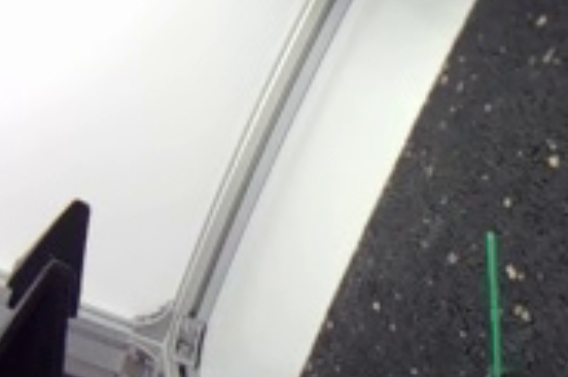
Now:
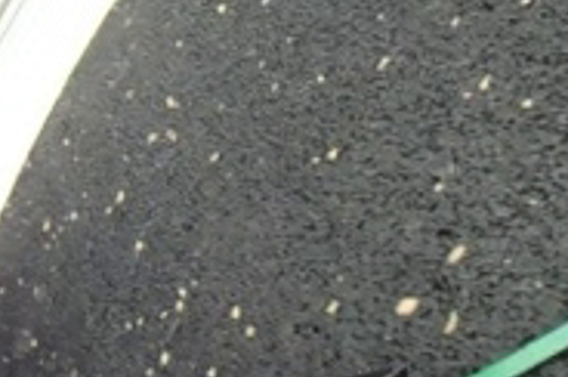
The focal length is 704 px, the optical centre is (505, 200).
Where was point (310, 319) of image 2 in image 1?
out of view
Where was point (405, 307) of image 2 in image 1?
out of view
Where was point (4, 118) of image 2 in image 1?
[287, 266]
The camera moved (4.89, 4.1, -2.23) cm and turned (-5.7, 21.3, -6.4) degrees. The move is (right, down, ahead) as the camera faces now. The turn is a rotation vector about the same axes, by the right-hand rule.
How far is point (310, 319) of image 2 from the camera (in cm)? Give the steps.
Same point in image 1: out of view, so can't triangulate
Estimated depth ≈ 20.4 cm
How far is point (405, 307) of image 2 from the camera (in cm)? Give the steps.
Same point in image 1: out of view, so can't triangulate
Estimated depth ≈ 18.8 cm
